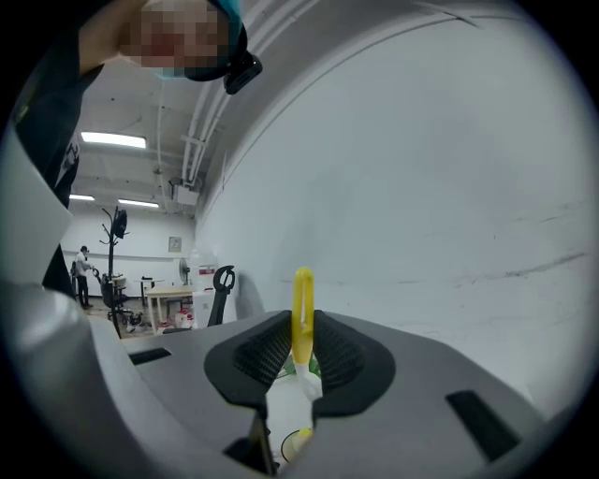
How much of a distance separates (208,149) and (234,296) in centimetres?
316.1

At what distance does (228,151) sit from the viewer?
187.0cm

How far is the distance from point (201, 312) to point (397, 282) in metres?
1.968

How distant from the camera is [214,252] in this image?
184.3 cm

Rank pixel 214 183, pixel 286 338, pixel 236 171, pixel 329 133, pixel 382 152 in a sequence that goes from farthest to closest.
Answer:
1. pixel 214 183
2. pixel 236 171
3. pixel 329 133
4. pixel 382 152
5. pixel 286 338

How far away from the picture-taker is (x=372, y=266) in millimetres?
371

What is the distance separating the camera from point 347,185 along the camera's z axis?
0.447 metres

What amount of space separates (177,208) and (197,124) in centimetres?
434.8

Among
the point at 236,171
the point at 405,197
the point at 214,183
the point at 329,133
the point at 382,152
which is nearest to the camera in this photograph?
the point at 405,197

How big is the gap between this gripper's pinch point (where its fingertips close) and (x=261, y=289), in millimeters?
775

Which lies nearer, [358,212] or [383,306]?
[383,306]

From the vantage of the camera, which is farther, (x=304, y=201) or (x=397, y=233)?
(x=304, y=201)

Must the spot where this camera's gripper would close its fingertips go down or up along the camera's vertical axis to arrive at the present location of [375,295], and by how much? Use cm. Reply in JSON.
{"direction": "down", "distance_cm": 10.2}

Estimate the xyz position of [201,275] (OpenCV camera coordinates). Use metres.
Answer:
(-1.245, 0.448, 1.525)

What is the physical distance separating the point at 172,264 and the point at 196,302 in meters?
4.940

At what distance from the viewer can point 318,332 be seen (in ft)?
0.288

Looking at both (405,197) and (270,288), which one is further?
(270,288)

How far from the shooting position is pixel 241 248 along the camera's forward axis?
3.484ft

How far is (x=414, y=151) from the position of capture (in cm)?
29.2

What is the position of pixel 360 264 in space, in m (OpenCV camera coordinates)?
(0.175, 0.073, 0.396)

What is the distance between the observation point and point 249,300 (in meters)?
0.928

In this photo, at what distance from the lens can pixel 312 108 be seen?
0.611 meters

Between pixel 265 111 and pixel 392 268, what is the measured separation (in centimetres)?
164.1

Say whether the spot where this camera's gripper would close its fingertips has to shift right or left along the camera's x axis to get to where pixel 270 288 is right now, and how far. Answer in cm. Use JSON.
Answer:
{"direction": "left", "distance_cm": 16.4}

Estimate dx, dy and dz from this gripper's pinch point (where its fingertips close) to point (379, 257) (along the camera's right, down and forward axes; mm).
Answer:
(221, -3, 252)

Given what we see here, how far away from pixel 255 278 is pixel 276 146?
872 mm

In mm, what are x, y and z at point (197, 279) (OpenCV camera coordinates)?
(-1299, 498, 1511)
